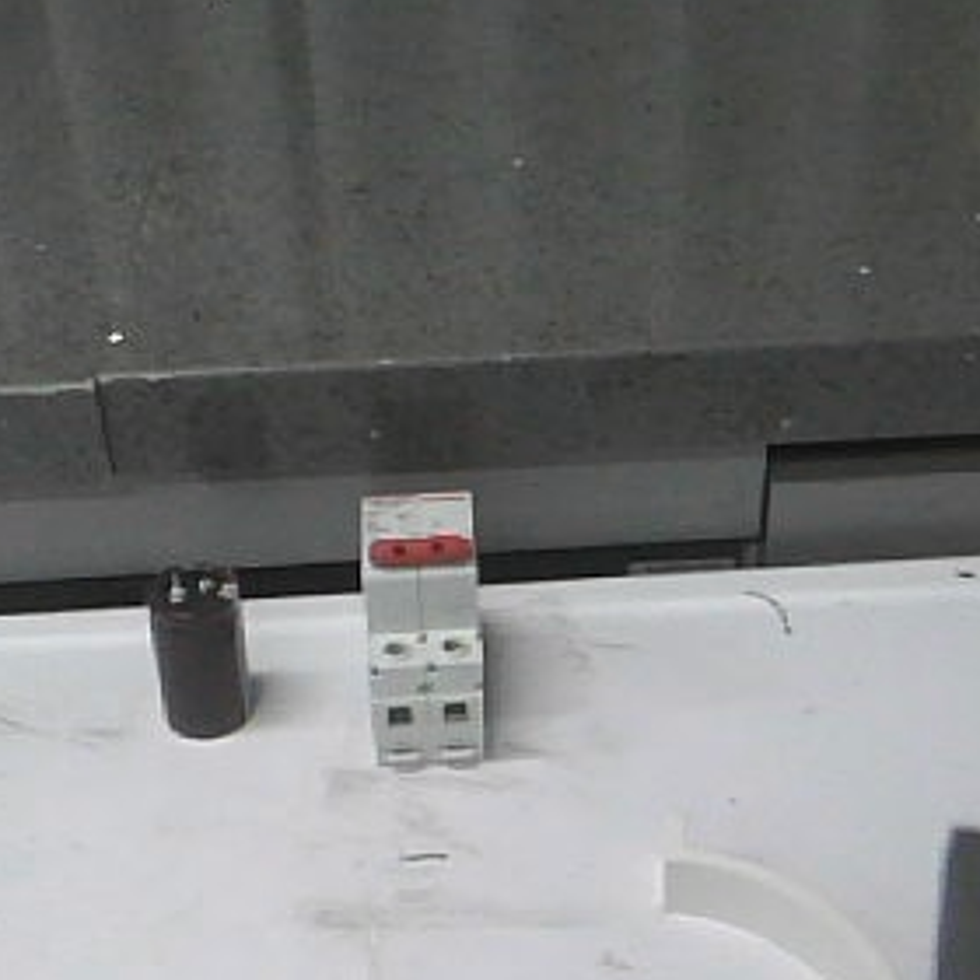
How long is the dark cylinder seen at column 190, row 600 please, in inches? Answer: 2.2
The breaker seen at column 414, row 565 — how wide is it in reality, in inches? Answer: 1.3
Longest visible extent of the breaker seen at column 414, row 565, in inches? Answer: 3.3
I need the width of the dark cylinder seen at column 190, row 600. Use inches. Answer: 1.1
